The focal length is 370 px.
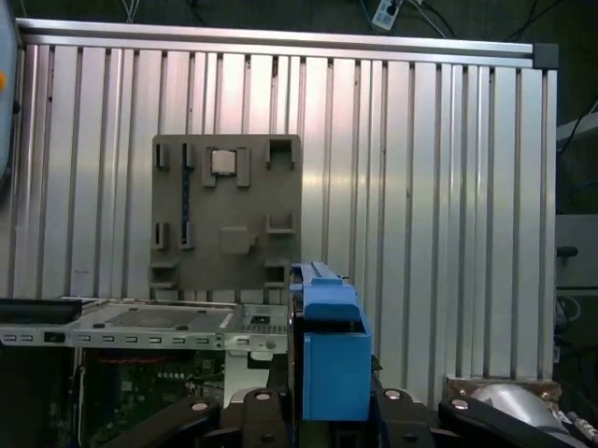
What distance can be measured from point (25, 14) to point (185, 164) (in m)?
1.434

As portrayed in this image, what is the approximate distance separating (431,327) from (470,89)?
35.3 centimetres

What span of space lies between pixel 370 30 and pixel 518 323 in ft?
4.078

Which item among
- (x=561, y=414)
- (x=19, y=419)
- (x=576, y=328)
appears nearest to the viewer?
(x=19, y=419)

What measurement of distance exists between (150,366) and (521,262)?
544 mm

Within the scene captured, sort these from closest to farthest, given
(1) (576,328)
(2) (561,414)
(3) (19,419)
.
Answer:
(3) (19,419)
(2) (561,414)
(1) (576,328)

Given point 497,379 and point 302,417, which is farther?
point 497,379

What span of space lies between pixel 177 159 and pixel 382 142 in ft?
0.966

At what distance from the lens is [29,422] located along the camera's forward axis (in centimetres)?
45.2

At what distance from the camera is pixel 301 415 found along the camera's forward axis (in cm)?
11.3

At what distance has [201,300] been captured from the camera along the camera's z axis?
1.707 ft

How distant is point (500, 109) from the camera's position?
0.543 m

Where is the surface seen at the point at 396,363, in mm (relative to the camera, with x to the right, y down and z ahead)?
(142, 193, 526)

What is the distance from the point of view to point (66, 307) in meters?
0.374

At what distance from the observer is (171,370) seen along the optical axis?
496mm

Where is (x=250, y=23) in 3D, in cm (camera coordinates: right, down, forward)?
(-17.3, -77.2, 138.8)

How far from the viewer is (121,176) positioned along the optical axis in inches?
20.61

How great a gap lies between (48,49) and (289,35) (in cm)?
34.7

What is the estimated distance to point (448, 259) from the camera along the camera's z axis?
533 millimetres

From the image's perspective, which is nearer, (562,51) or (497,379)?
(497,379)

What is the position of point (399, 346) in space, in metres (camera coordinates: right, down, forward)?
(0.146, 0.169, 0.527)

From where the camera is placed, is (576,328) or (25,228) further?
(576,328)

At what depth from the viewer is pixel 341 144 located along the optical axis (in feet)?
1.753
